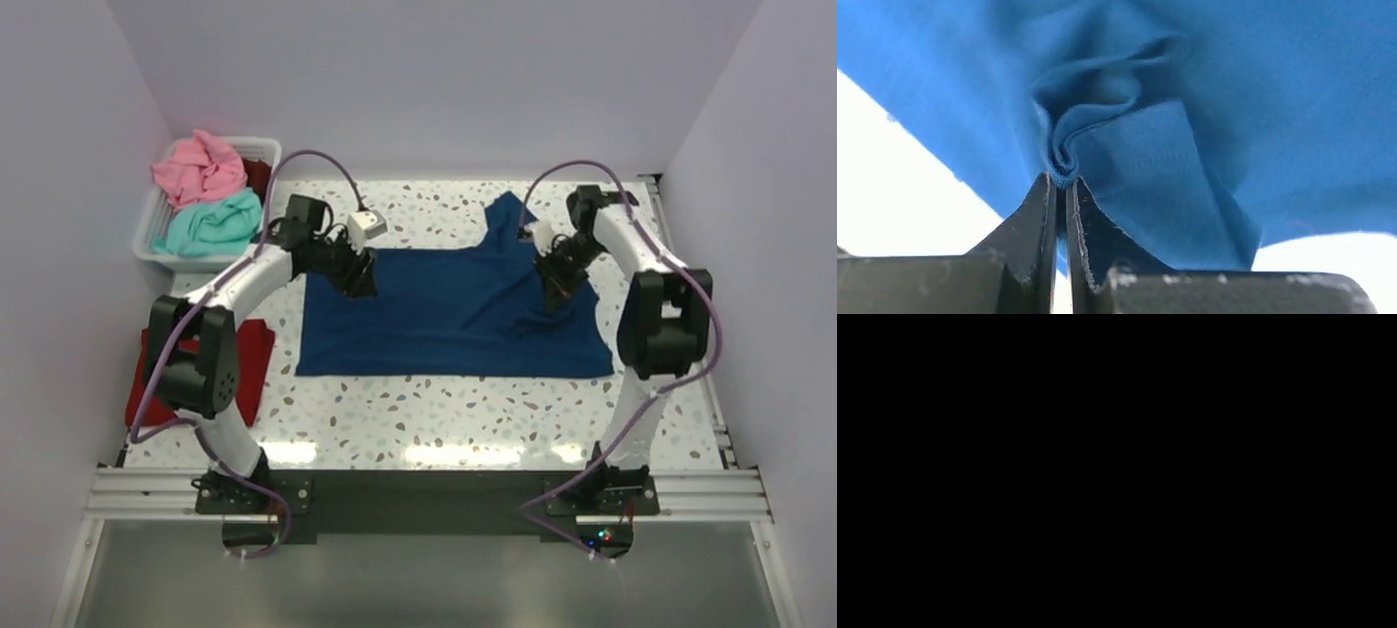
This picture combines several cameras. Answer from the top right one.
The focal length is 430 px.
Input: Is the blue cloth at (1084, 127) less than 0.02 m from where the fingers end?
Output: no
